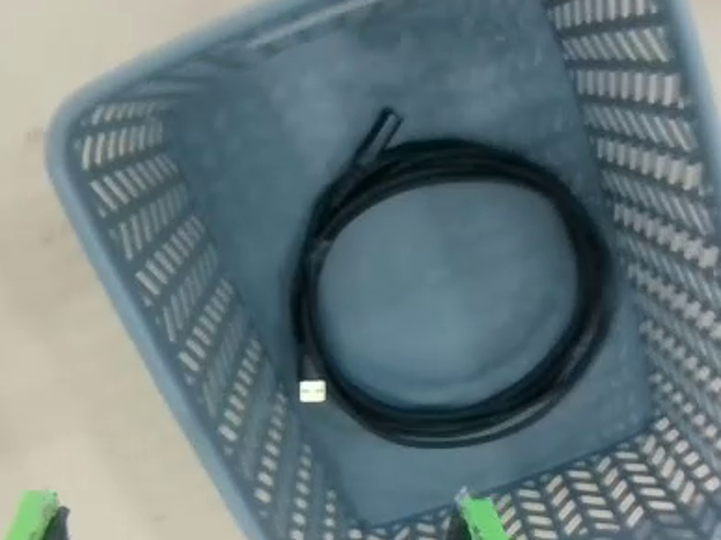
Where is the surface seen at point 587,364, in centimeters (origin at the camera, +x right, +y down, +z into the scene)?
(12.9, 5.2, 36.7)

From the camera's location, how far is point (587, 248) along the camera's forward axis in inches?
13.58

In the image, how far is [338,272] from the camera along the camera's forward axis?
13.97 inches

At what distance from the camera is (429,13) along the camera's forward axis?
317mm

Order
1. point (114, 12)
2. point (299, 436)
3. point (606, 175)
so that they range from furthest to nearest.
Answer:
point (299, 436), point (606, 175), point (114, 12)

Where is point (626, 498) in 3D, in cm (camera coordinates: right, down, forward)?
(15.2, 12.7, 35.0)

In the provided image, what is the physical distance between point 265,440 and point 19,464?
19.8 centimetres

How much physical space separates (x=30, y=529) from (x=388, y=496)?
0.317 m

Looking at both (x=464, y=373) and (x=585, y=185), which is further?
(x=464, y=373)

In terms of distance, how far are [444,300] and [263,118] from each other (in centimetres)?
13.5

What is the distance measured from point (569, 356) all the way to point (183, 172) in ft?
0.749

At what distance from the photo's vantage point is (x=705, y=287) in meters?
0.265

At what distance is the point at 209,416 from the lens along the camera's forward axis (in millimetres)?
256

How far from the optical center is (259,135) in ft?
1.086

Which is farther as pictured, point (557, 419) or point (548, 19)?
point (557, 419)

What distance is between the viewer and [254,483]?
0.274 metres

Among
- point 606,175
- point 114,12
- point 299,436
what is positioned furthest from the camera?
point 299,436

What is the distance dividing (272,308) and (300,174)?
73mm

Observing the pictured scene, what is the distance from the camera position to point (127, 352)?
367mm

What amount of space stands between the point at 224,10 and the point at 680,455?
343 millimetres

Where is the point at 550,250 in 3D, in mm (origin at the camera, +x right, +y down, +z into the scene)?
(102, -11, 356)

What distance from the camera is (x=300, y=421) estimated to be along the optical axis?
0.379 meters

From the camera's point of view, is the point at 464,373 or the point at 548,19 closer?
the point at 548,19
